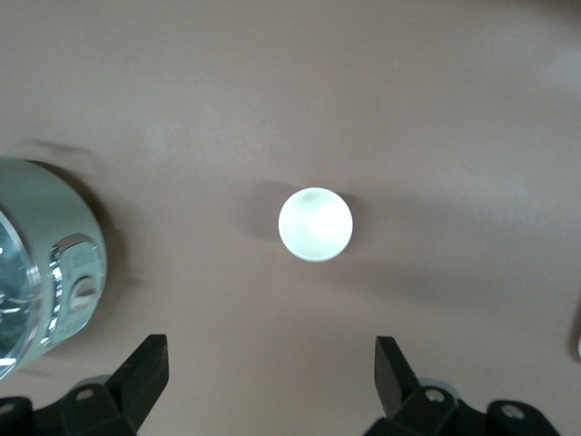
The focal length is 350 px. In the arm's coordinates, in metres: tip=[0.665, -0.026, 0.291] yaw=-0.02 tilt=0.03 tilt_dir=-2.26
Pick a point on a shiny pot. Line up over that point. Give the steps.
Shiny pot: at (41, 259)
Going straight down, the gripper lands at: (289, 244)
Gap right in the image ≈ -0.235 m
Gap up in the image ≈ 0.011 m (measured in the arm's xy plane; from this camera angle, the point appears below the landing spot)
Image right, in the arm's axes = (cos(yaw), sin(yaw)) = (cos(-0.02), sin(-0.02)) = (1.000, -0.020)
Image up, in the arm's axes = (-sin(yaw), cos(yaw)) = (0.020, 1.000)
Move = gap right × image right + gap up × image up = -0.235 × (1.000, -0.020) + 0.011 × (0.020, 1.000) = (-0.235, 0.016) m
New position = tip + move = (0.665, -0.026) + (-0.235, 0.016) = (0.430, -0.010) m
Distance to move = √((-0.235)² + 0.016²) = 0.236 m
Lined up before moving (within 0.02 m)? 0.236 ≥ 0.02, so no
